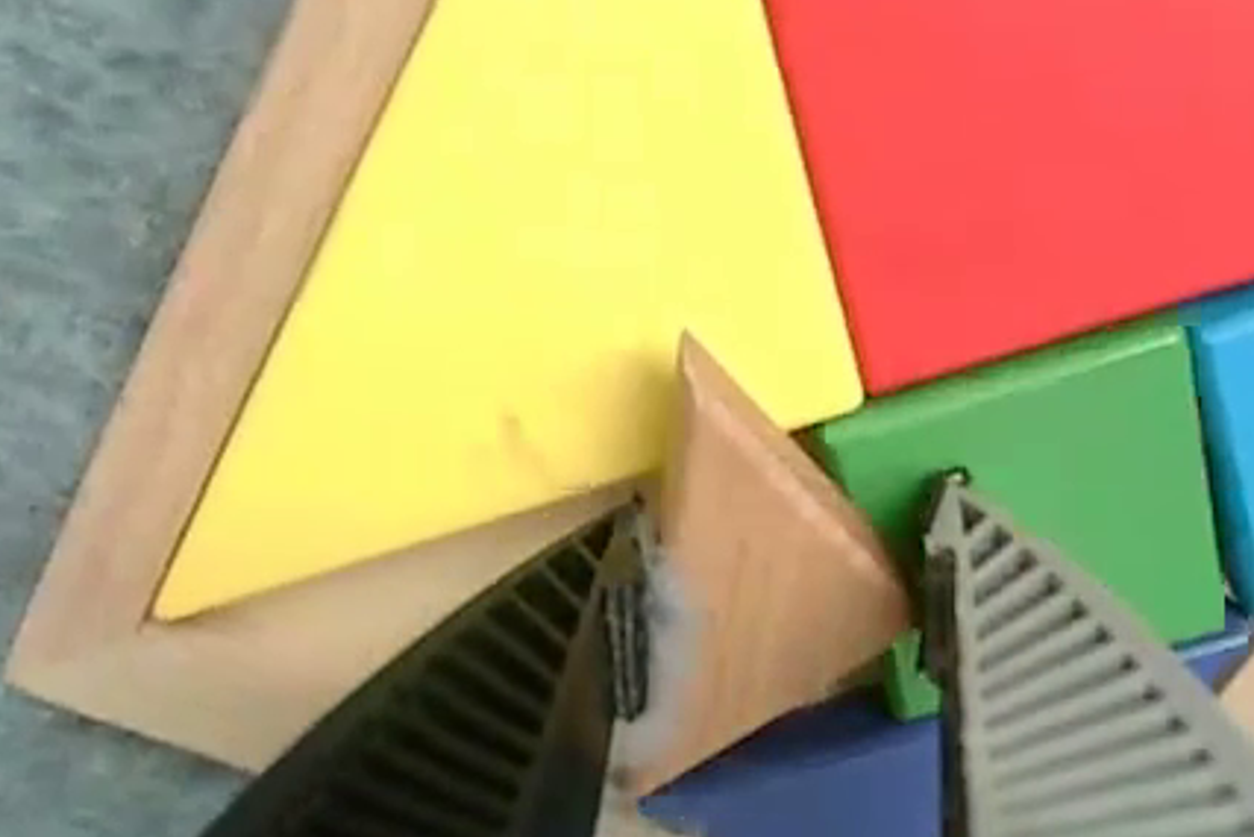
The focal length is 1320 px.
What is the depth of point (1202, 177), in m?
0.115
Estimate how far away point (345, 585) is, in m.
0.128
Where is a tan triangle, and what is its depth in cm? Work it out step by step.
Location: (747, 509)
Edges: (666, 569), (906, 608)
Span in the image = sqrt((906 - 666)^2 + (608 - 569)^2) = 243 px
True span ≈ 2.2 cm
Distance from the camera = focal length * true span / span in the image = 1320 * 2.2 / 243 = 12.0 cm
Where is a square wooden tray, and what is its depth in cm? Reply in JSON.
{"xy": [324, 118], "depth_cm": 10.7}
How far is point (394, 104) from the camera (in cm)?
10.7
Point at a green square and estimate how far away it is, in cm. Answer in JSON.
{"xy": [1041, 471], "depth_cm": 12.4}
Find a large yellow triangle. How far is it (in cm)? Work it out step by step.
Location: (571, 233)
Edges: (382, 116), (850, 336)
Span in the image = sqrt((850 - 382)^2 + (336 - 116)^2) = 517 px
True span ≈ 4.4 cm
Distance from the camera = focal length * true span / span in the image = 1320 * 4.4 / 517 = 11.2 cm
